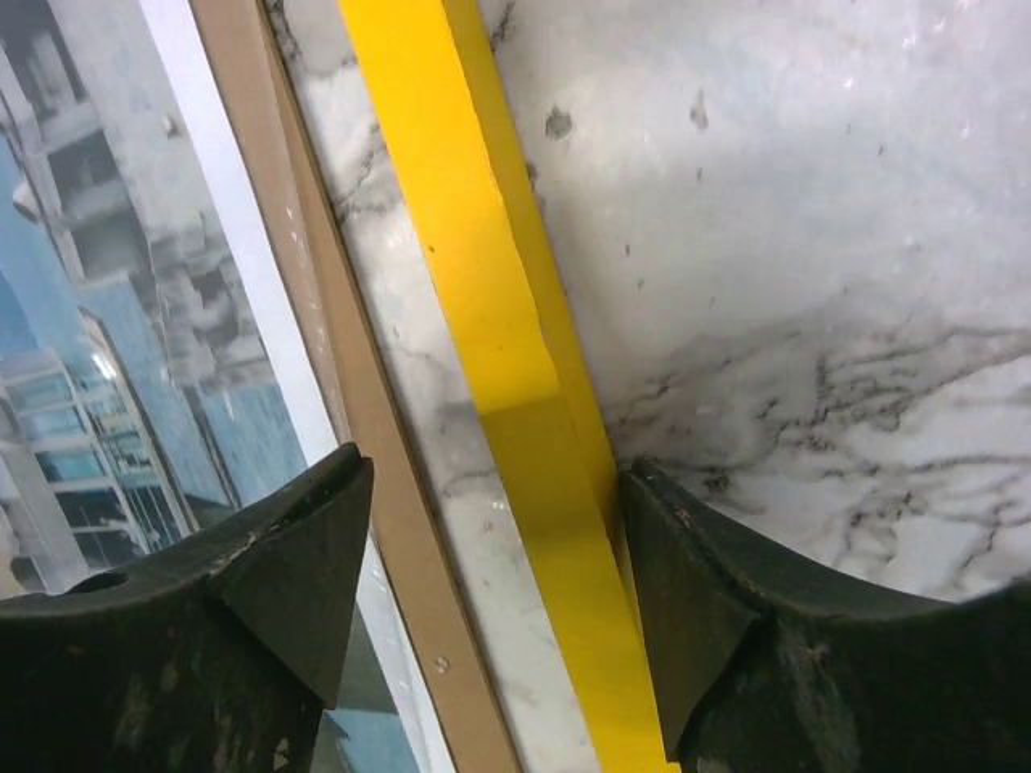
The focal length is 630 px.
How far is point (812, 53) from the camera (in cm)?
11.2
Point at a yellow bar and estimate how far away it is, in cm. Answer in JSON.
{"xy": [424, 52], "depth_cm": 11.7}
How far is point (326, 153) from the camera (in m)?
0.149
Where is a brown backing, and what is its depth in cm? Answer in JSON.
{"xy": [263, 111], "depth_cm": 14.9}
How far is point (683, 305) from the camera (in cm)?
13.4
